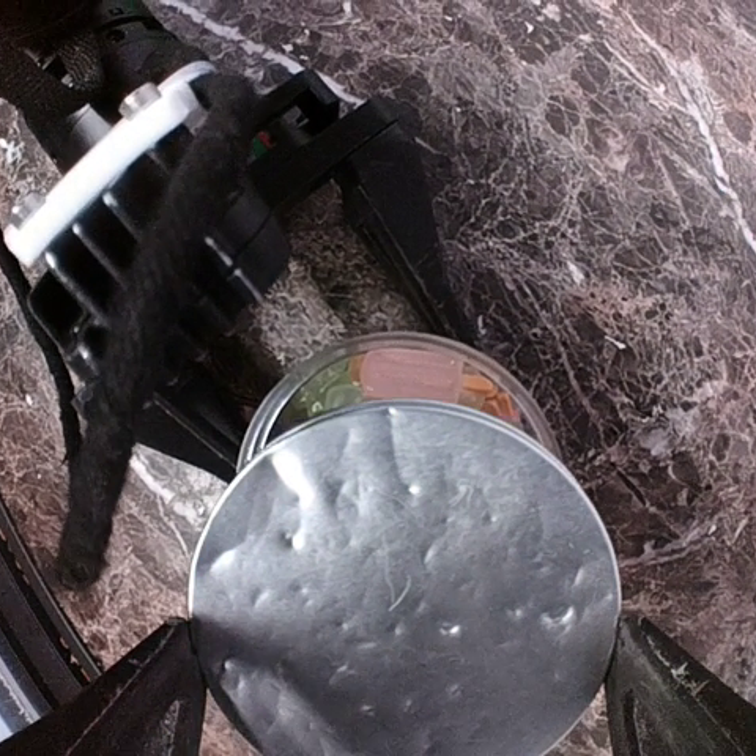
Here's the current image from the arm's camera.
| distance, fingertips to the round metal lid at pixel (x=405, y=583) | 1.6 cm |
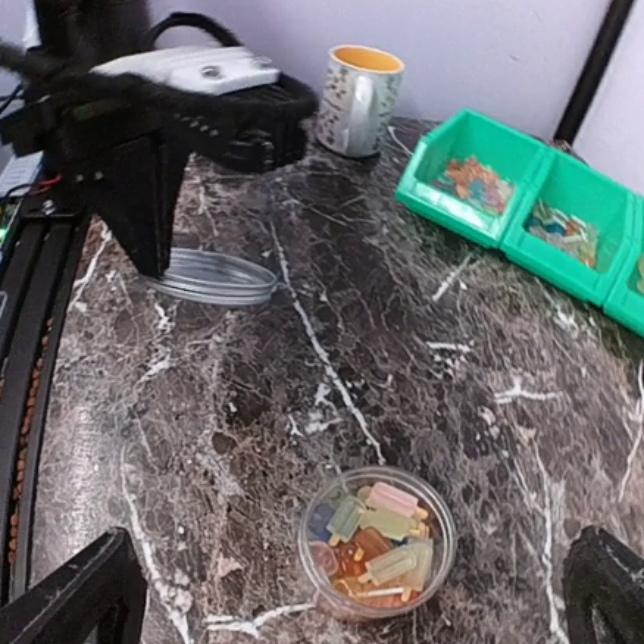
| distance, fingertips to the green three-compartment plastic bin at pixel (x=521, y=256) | 43.1 cm |
